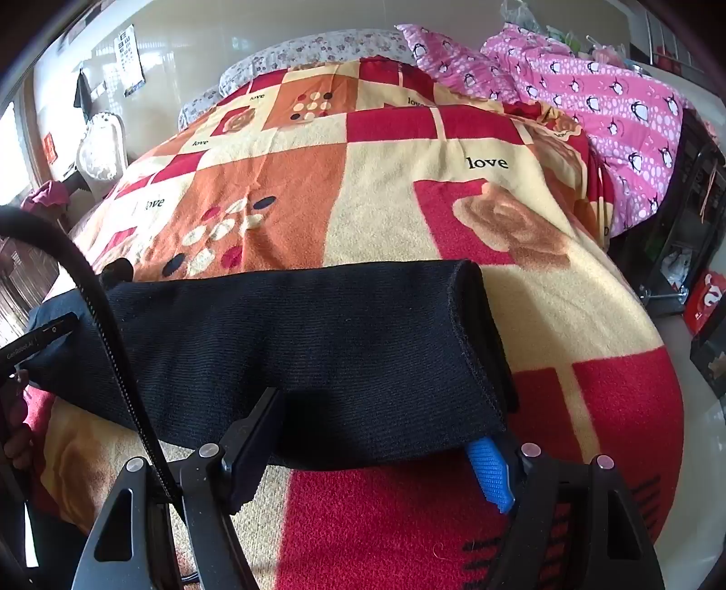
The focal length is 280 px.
Looking at this photo, is the spot at (306, 308) farther from the camera than the spot at (517, 422)?
Answer: yes
Looking at this photo, is the spot at (448, 468) farther from the camera than the spot at (396, 113)?
Answer: no
Looking at this photo, is the spot at (213, 162) farther from the camera than the spot at (396, 406)?
Answer: yes
Can you estimate how far the spot at (396, 406) is from the spot at (391, 186)?
Answer: 0.245 m
